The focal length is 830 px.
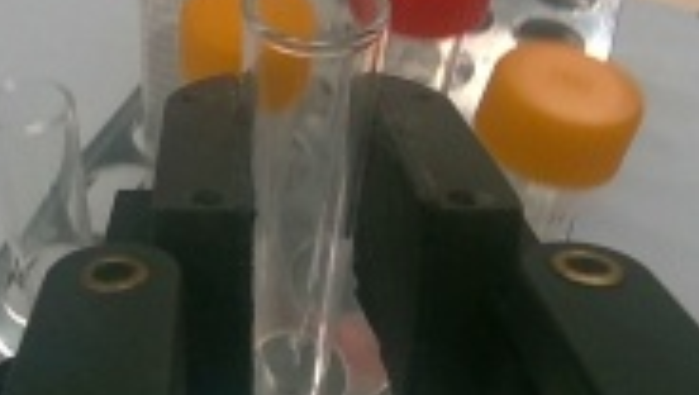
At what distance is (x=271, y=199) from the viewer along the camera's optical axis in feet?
0.30

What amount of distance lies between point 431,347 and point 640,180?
0.752ft

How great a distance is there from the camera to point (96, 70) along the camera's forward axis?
11.82 inches

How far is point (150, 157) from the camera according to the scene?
0.17m

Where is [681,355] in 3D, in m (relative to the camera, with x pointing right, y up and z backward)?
(0.025, -0.012, -0.068)

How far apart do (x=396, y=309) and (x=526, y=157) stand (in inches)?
1.47

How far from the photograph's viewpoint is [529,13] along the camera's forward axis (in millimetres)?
223

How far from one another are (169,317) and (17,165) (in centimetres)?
7.3

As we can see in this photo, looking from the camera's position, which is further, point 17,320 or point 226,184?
point 17,320

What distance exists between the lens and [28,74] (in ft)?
0.96

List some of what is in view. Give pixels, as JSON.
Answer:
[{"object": "uncapped glass test tube", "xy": [313, 172]}]

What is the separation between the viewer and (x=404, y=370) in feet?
0.29

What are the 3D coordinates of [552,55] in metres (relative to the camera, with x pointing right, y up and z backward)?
(0.028, 0.020, -0.120)

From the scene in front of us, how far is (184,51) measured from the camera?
12.2 cm

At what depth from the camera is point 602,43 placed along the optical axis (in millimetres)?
216

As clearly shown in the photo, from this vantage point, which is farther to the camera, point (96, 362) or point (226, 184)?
point (226, 184)

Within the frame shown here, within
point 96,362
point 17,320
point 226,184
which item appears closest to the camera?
point 96,362

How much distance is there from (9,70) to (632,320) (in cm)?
27.5
